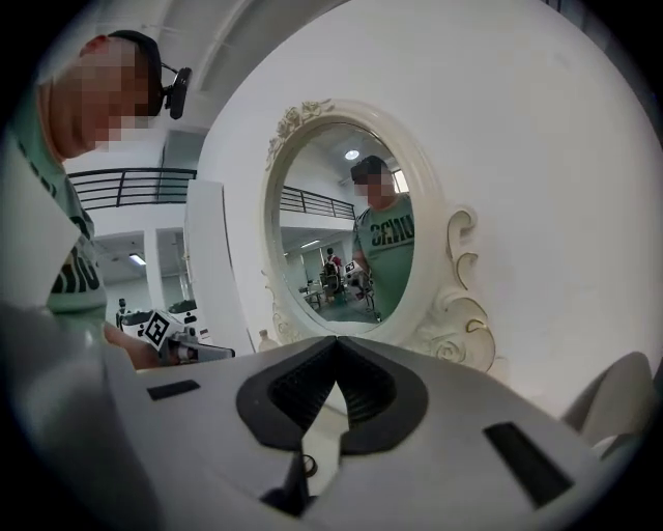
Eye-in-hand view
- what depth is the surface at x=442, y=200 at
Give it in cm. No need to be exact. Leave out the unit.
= 20
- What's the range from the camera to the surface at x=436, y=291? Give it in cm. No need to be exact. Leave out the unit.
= 22
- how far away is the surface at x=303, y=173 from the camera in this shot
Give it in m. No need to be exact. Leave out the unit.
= 0.45
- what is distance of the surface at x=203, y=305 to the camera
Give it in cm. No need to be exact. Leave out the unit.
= 78
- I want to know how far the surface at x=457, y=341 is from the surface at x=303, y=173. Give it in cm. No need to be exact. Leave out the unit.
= 57
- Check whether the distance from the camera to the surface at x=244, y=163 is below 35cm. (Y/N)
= N
